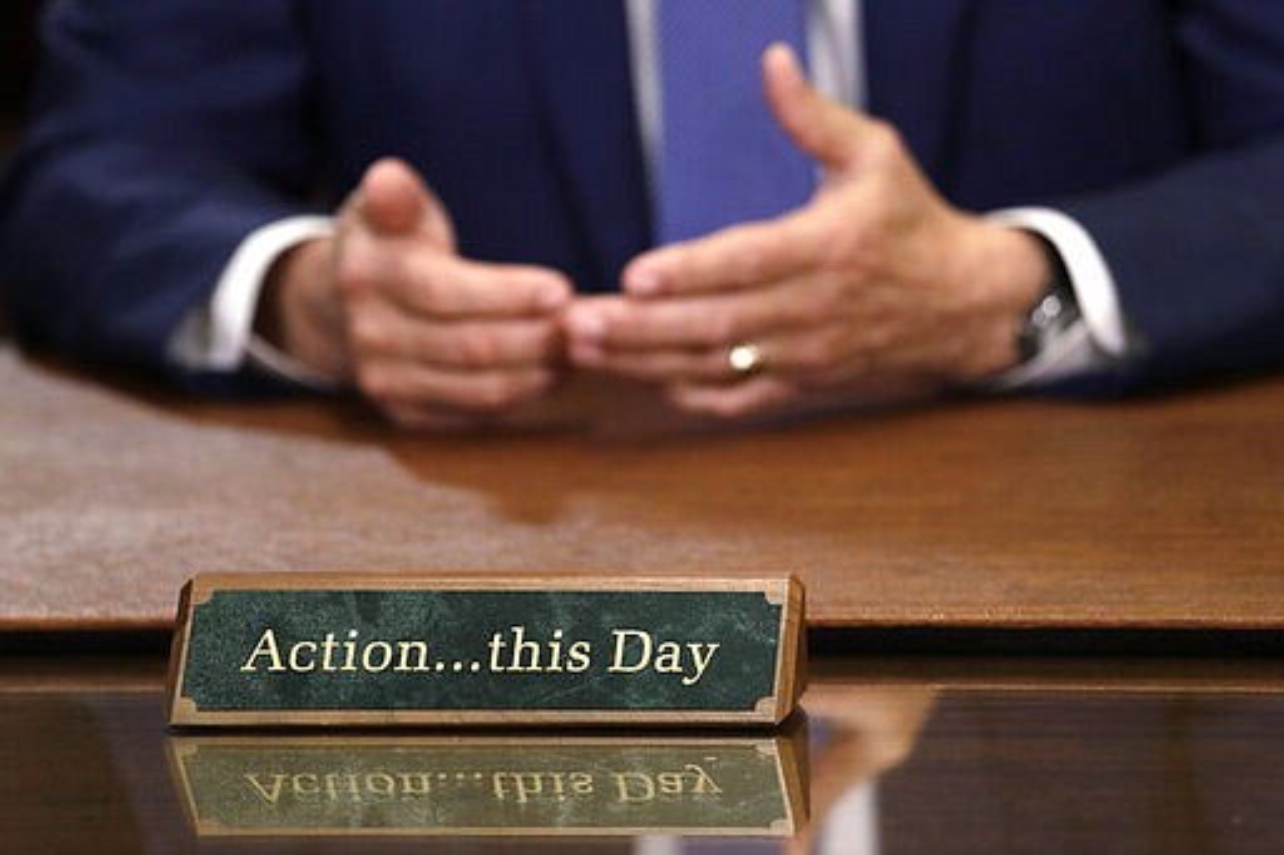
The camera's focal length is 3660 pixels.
Distance from the spot at pixel <18, 633> to the wristwatch located at <1049, 309>? Reply in plain English.

It comes to 1.7 ft.

Distance from the spot at pixel <500, 725> to the spot at pixel <1057, 244>? Reply in plain English.

It comes to 1.7 ft.

Looking at this photo, what's the depth of the wristwatch located at <1049, 309>? Reply in plain English.

5.1 ft from the camera.

